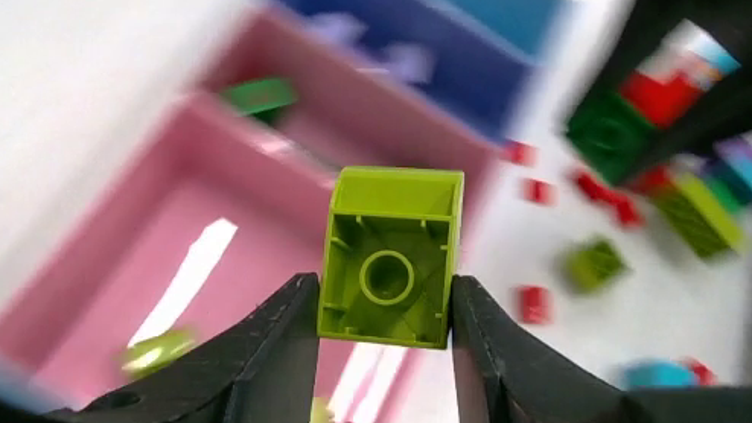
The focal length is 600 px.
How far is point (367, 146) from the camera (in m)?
0.40
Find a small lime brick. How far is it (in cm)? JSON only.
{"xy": [592, 263], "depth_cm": 40.9}
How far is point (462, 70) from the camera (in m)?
0.41
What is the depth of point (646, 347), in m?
0.42
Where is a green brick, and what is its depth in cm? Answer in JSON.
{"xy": [393, 218], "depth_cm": 13.8}
